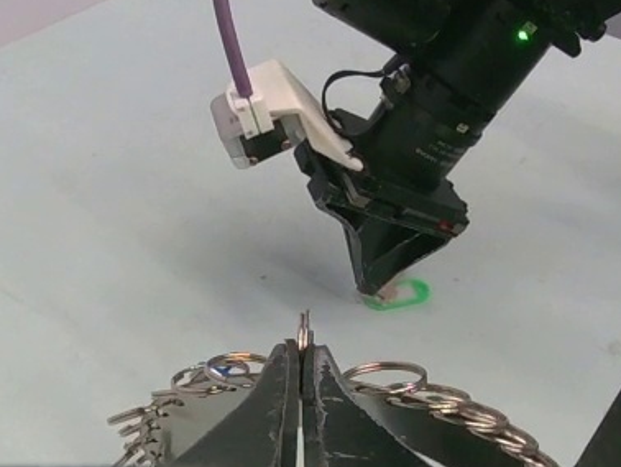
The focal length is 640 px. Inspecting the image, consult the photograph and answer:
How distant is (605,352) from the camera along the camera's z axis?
1.457ft

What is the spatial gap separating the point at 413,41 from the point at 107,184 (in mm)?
328

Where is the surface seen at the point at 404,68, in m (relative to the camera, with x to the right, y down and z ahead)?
(0.051, -0.089, 0.354)

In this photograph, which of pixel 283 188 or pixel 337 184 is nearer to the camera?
pixel 337 184

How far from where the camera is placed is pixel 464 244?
1.690ft

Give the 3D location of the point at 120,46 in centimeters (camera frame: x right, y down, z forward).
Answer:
(-20.8, -20.3, 71.6)

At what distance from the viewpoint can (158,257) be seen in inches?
19.65

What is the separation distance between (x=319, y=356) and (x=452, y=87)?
24.0 centimetres

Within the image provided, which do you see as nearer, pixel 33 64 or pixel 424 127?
pixel 424 127

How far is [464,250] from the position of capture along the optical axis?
509mm

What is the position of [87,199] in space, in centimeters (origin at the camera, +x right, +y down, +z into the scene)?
(-18.8, -2.8, 54.4)

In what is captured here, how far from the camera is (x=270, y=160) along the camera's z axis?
583 millimetres

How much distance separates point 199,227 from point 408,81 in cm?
23.5

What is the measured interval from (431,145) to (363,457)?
29.4 cm

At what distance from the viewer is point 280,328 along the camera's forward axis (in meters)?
0.45

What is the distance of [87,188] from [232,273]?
16.4cm

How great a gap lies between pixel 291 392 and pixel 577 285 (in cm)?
42.8

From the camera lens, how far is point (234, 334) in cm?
44.8

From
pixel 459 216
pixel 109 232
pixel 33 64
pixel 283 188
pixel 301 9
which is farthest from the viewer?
pixel 301 9

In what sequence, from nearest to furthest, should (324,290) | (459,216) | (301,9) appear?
(459,216) → (324,290) → (301,9)

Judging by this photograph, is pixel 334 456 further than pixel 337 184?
No

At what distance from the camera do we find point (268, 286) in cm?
47.8

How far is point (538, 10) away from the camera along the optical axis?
310 millimetres
